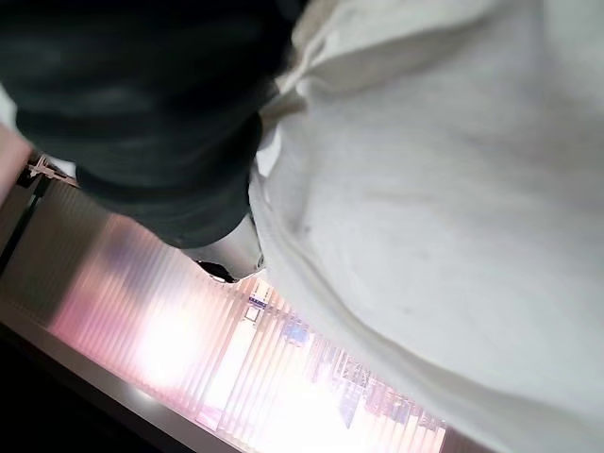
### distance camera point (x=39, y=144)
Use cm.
13.5 centimeters.

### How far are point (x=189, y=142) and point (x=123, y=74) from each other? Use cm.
3.5 centimeters.

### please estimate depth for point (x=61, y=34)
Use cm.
9.9 centimeters.

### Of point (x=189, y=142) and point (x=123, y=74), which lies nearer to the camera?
Point (x=123, y=74).

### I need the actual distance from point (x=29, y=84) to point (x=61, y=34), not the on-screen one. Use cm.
2.9 centimeters.

